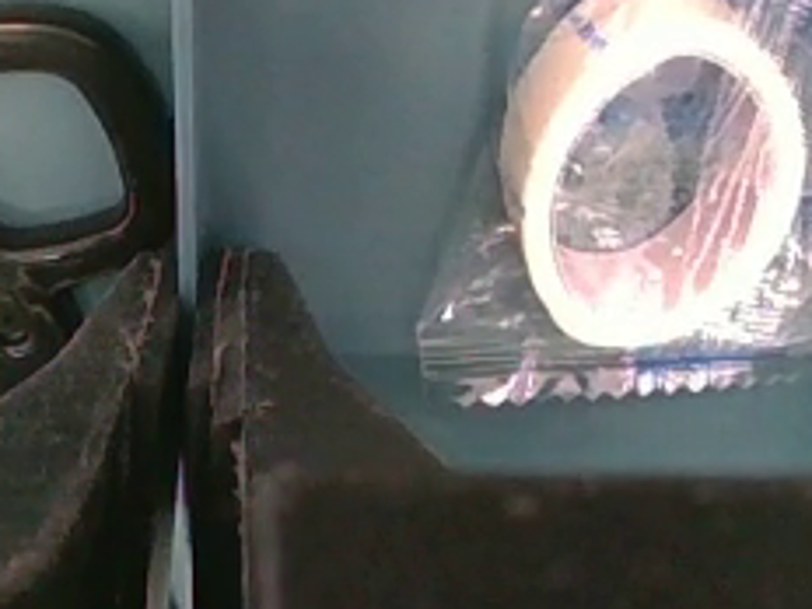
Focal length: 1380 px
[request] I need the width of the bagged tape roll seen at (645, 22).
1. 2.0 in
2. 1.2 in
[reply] 2
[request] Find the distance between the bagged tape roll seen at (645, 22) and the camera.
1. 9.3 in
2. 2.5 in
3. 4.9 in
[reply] 3
